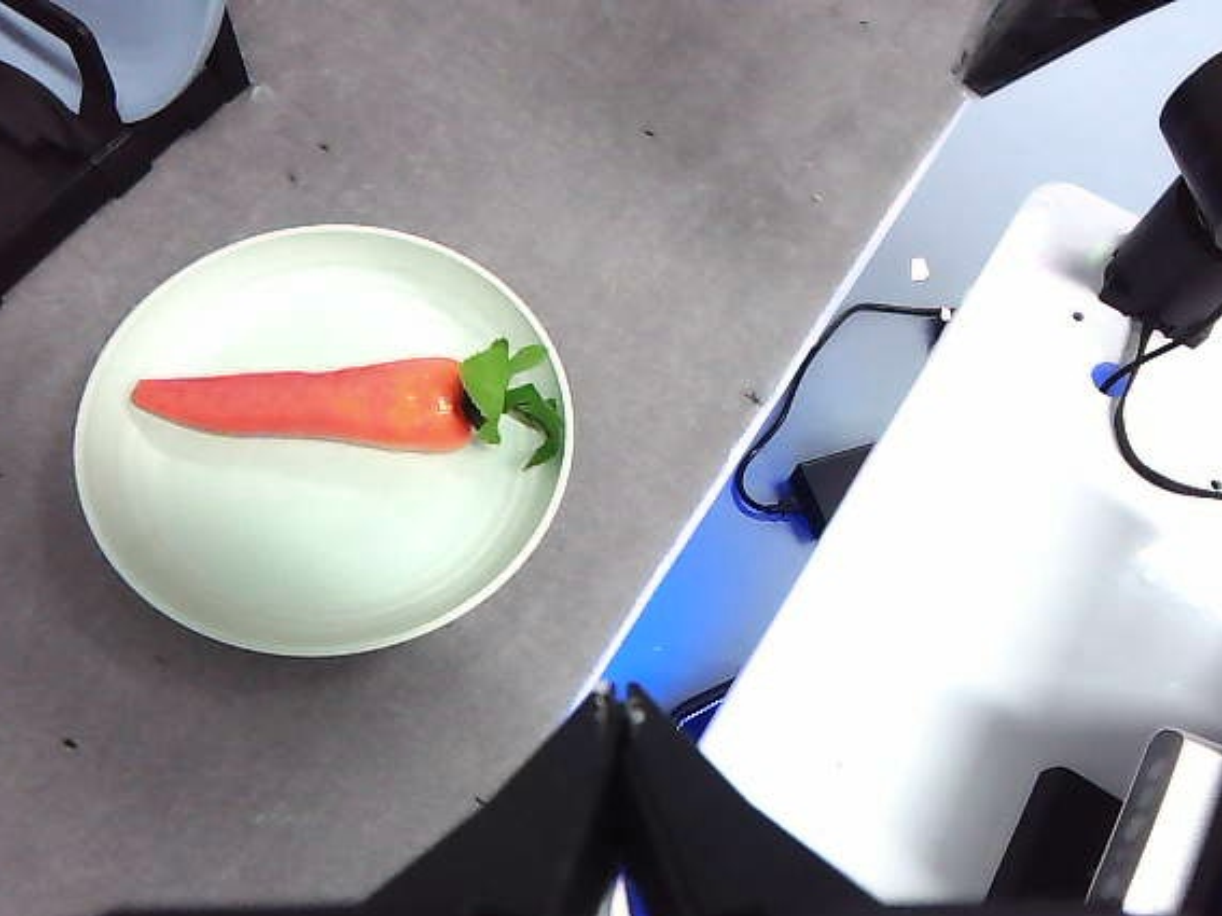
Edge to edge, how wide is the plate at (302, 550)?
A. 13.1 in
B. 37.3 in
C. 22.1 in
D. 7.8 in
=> D.
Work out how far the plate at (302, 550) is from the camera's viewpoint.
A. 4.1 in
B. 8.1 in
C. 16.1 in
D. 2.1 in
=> C.
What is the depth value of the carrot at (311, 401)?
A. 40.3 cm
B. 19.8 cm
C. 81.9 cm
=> A.
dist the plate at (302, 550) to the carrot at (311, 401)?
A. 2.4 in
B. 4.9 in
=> A.
